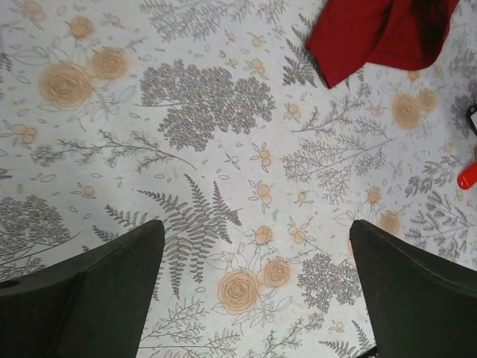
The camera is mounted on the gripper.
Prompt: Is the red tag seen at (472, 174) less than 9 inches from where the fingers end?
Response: No

